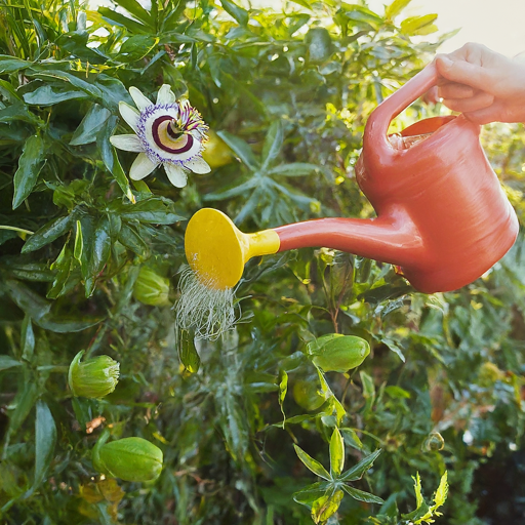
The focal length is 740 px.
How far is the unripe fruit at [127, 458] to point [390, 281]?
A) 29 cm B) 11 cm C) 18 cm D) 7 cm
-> A) 29 cm
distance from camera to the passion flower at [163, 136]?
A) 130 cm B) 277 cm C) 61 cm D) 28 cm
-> C) 61 cm
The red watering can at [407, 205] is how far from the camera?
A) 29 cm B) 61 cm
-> B) 61 cm
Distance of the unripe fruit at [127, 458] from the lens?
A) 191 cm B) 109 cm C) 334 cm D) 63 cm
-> D) 63 cm
